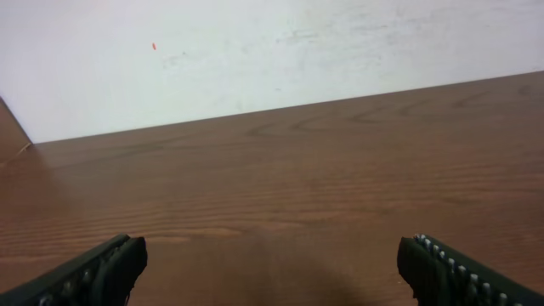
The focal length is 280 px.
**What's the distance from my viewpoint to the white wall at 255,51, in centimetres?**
55.9

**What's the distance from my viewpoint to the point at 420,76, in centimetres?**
60.0

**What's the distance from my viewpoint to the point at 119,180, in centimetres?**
45.7

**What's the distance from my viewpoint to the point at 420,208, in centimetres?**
31.9

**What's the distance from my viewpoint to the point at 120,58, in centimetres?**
55.4

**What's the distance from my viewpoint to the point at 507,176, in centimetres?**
34.5

